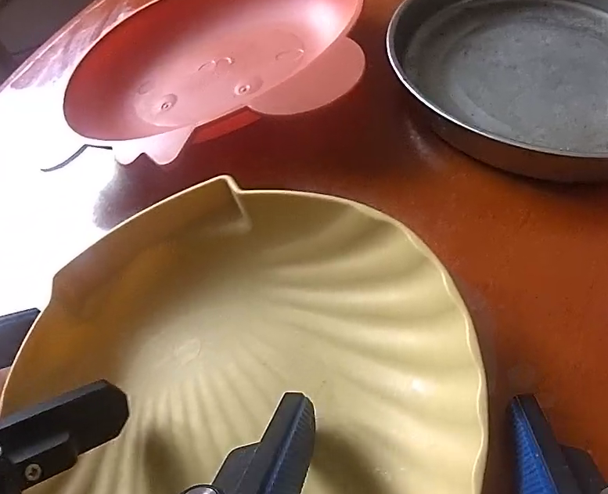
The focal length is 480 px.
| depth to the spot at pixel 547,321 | 12.9 centimetres. |
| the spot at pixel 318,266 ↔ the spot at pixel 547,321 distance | 7.1 centimetres. |
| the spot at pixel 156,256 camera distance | 15.9 centimetres. |
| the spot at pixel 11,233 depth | 22.1 centimetres. |
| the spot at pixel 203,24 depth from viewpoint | 24.8 centimetres. |
